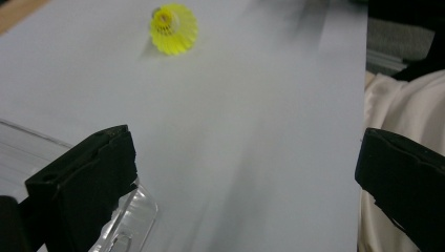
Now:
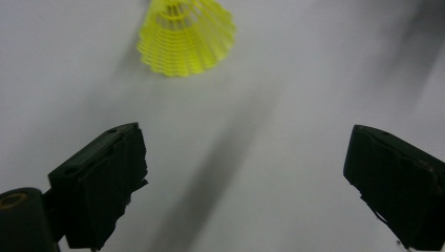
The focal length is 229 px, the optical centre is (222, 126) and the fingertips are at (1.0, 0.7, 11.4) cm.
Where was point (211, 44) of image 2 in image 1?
[187, 36]
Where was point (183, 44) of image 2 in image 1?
[172, 41]
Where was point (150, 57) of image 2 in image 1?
[157, 44]
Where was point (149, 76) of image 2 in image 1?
[158, 54]
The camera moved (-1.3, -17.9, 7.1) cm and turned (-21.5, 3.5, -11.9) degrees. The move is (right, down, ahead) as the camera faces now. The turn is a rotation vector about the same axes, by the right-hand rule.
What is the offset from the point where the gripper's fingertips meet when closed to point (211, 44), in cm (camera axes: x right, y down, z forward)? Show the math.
In image 1: (187, 36)
Lens distortion: small
Without the rotation = (187, 36) rotated by (21.5, -3.5, 11.9) degrees = (196, -98)
Parallax in y = -98 - 44 = -142 px
Pixels from centre = -98 - 126 = -224 px
Depth = (focal length * move down - pixels from centre * move ahead) / parallax = (229 * (-17.9) - (-224) * 7.1) / (-142) = (-4099.1 - (-1590.4)) / (-142) = -2508.7 / (-142) = 17.7 cm
Right of the camera = (x - centre x) * depth / focal length = (211 - 222) * 17.7 / 229 = -0.9 cm
Down from the camera = (y - centre y) * depth / focal length = (44 - 126) * 17.7 / 229 = -6.3 cm
Offset = (right, down, depth) - fingertips = (-0.9, -6.3, 17.7) - (1.0, 0.7, 11.4) = (-1.9, -7.0, 6.3) cm
Would the fingertips close on that exact spot? no
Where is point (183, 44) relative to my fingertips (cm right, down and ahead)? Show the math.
In image 1: (172, 41)
Lens distortion: small
Without the rotation = (172, 41) rotated by (21.5, -3.5, 11.9) degrees = (176, -95)
Parallax in y = -95 - 44 = -139 px
Pixels from centre = -95 - 126 = -221 px
Depth = (focal length * move down - pixels from centre * move ahead) / parallax = (229 * (-17.9) - (-221) * 7.1) / (-139) = (-4099.1 - (-1569.1)) / (-139) = -2530 / (-139) = 18.2 cm
Right of the camera = (x - centre x) * depth / focal length = (183 - 222) * 18.2 / 229 = -3.1 cm
Down from the camera = (y - centre y) * depth / focal length = (44 - 126) * 18.2 / 229 = -6.5 cm
Offset = (right, down, depth) - fingertips = (-3.1, -6.5, 18.2) - (1.0, 0.7, 11.4) = (-4.1, -7.2, 6.8) cm
Would the fingertips close on that exact spot? no
